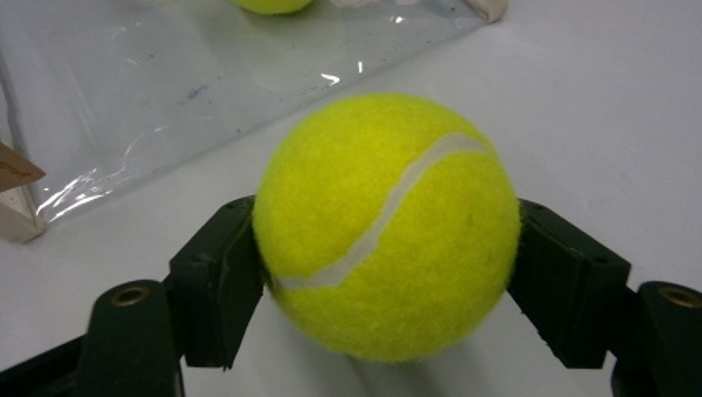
the point at <343, 40> camera depth	18.9 centimetres.
viewer distance to the point at <149, 162>	16.1 centimetres.
the point at <33, 273> vs the point at <129, 73> nearer	The point at <33, 273>.
lens-to-point at <138, 262> distance	14.2 centimetres.
camera range to the point at <191, 351>	6.9 centimetres.
depth reading for the point at <98, 27>	19.8 centimetres.
